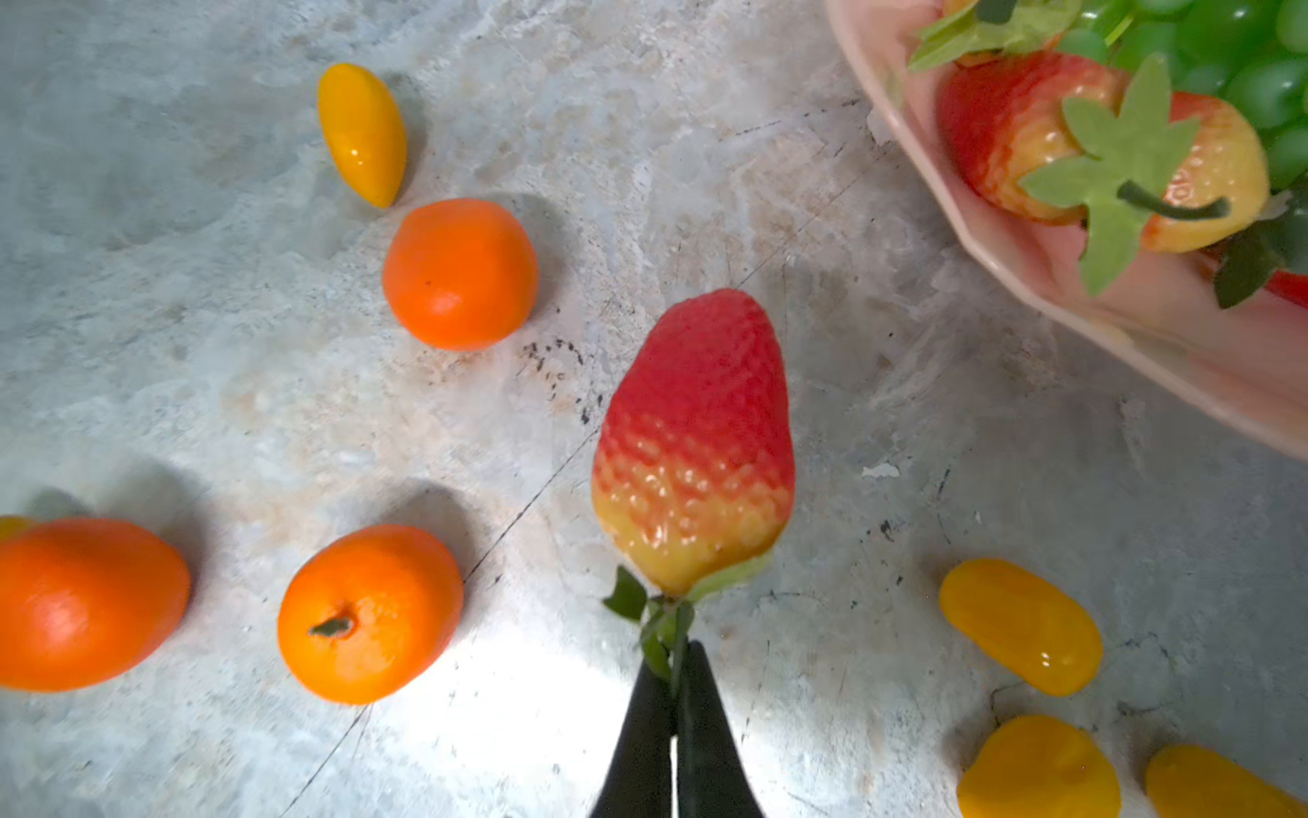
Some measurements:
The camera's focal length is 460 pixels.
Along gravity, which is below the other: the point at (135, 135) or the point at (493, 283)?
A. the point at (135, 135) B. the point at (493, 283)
A. the point at (135, 135)
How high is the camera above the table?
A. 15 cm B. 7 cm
A. 15 cm
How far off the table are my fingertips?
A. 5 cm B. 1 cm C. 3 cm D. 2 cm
A. 5 cm
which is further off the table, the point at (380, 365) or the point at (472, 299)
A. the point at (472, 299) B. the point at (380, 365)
A. the point at (472, 299)
